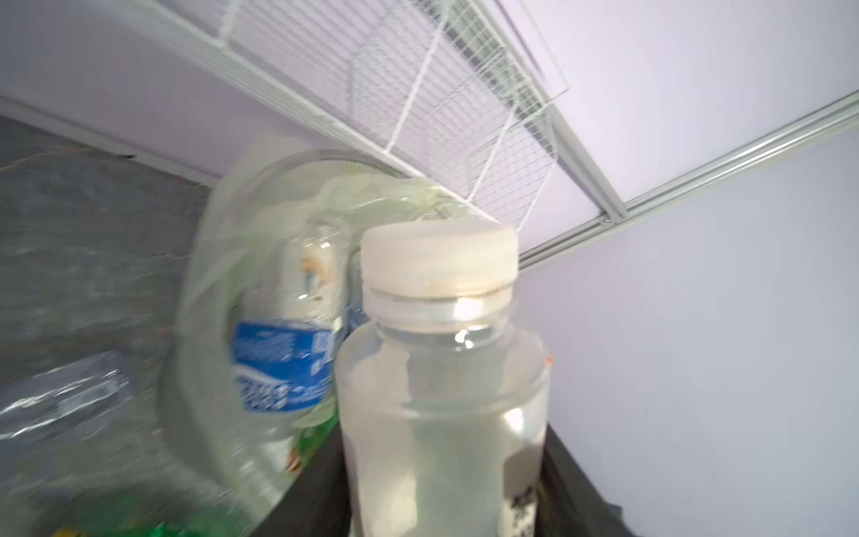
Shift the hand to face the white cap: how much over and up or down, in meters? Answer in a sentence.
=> The move is 0.001 m to the left and 0.059 m up.
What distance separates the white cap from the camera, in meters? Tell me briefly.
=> Estimated at 0.067 m.
